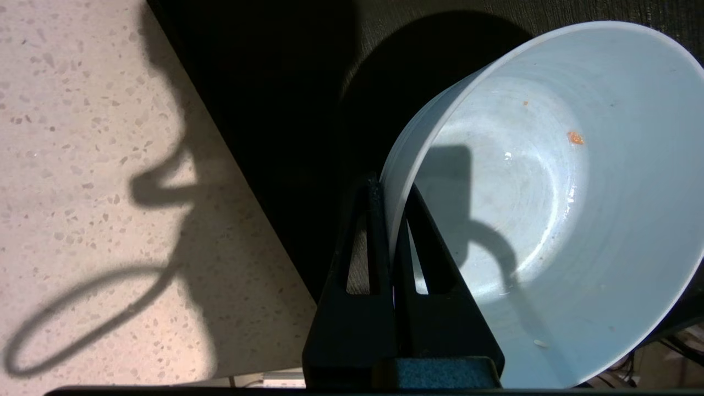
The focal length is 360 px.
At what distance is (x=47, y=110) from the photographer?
0.525 ft

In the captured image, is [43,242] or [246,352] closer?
[43,242]

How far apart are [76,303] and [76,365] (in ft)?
0.130

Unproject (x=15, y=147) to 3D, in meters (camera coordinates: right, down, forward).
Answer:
(-0.152, -0.026, 0.163)

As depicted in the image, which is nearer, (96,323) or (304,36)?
(304,36)

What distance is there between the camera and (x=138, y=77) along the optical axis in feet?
0.530

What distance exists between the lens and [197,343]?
0.673 feet

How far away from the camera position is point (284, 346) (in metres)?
0.213

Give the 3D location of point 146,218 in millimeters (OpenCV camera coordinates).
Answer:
(-102, 7, 180)

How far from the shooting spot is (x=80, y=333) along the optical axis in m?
0.194

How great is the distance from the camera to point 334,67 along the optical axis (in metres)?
0.166

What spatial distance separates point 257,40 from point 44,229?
0.139m

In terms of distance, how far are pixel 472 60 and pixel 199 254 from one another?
0.169 m

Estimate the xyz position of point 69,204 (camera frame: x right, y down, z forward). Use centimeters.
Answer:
(-13.6, 0.0, 17.3)

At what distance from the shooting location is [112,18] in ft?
0.504

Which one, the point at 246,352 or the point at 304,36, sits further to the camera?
the point at 246,352

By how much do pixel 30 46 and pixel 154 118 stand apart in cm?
5.4

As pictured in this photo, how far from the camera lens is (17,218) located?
0.172 metres

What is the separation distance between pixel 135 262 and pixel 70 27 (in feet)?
0.364

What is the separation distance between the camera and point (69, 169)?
0.169m
